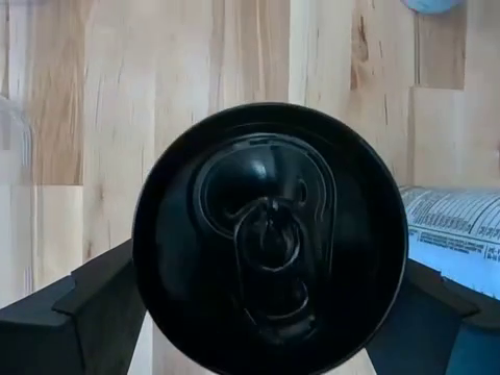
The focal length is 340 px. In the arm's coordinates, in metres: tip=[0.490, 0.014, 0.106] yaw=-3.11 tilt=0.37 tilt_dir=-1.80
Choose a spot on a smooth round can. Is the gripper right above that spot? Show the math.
Smooth round can: at (271, 239)
Spot straight below the gripper: (250, 249)
Error right in the image ≈ 0.001 m
Error up in the image ≈ 0.007 m
Image right, in the arm's axes = (cos(yaw), sin(yaw)) = (cos(-3.11), sin(-3.11)) = (-1.000, -0.032)
Image up, in the arm's axes = (-sin(yaw), cos(yaw)) = (0.032, -1.000)
Move = error right × image right + error up × image up = 0.001 × (-1.000, -0.032) + 0.007 × (0.032, -1.000) = (-0.001, -0.007) m
Goal = tip + move = (0.490, 0.014) + (-0.001, -0.007) = (0.489, 0.007) m
Distance to move = √((-0.001)² + (-0.007)²) = 0.007 m
Lined up (within 0.02 m)? 0.007 < 0.02, so yes
